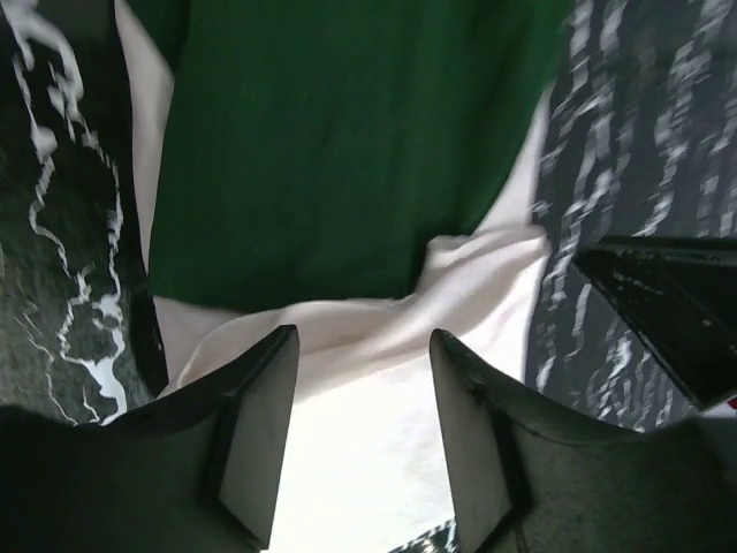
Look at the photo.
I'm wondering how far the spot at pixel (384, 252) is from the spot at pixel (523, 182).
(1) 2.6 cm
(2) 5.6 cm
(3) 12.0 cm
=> (3) 12.0 cm
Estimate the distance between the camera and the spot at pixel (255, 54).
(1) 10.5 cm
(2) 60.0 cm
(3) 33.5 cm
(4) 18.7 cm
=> (4) 18.7 cm
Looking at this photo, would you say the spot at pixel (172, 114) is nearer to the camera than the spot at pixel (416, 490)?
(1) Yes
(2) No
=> (1) Yes
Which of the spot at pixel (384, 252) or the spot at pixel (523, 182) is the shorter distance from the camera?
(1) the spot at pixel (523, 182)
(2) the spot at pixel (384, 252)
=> (2) the spot at pixel (384, 252)
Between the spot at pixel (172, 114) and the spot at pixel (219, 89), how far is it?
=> 2.3 cm
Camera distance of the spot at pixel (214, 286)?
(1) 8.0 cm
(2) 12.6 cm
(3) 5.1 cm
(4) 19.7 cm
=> (4) 19.7 cm
